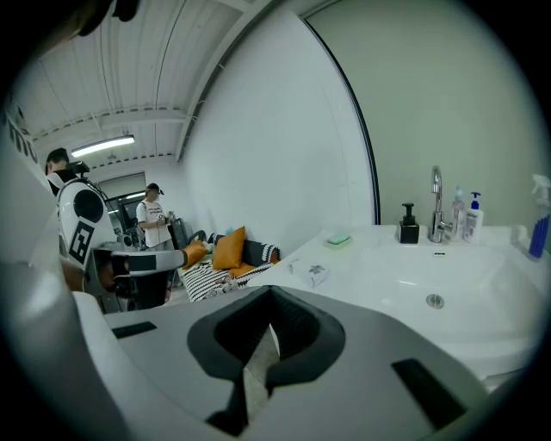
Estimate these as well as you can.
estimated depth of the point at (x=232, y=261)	1.075 metres.
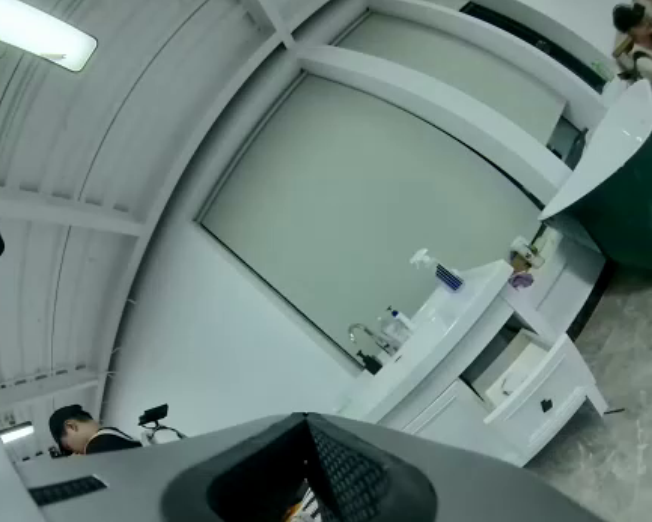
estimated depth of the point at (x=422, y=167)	1.402 metres.
